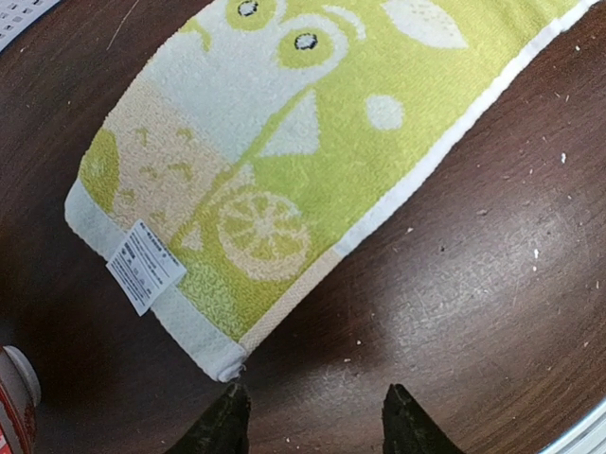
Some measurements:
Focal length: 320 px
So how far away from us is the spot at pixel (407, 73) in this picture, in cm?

around 11.2 centimeters

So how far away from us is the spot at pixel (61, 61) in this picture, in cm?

around 13.4 centimeters

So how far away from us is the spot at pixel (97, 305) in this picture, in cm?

around 14.1 centimeters

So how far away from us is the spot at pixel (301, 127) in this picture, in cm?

around 11.5 centimeters

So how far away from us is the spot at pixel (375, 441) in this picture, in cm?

around 13.6 centimeters

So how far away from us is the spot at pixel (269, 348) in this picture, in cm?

around 13.6 centimeters

